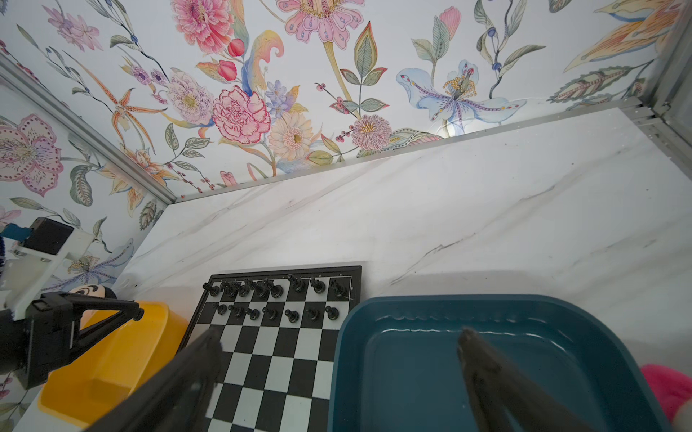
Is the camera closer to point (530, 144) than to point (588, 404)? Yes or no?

No.

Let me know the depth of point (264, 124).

The depth is 58.4 centimetres.

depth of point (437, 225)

Roughly 38.4 centimetres from the viewpoint.

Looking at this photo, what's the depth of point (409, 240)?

Maybe 38.7 centimetres.

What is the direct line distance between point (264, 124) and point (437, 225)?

Straight line: 44.4 centimetres.

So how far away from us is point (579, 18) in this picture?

Depth: 35.6 centimetres.

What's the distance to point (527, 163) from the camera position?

Depth: 38.7 centimetres.

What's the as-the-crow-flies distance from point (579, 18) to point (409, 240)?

Roughly 39.5 centimetres.

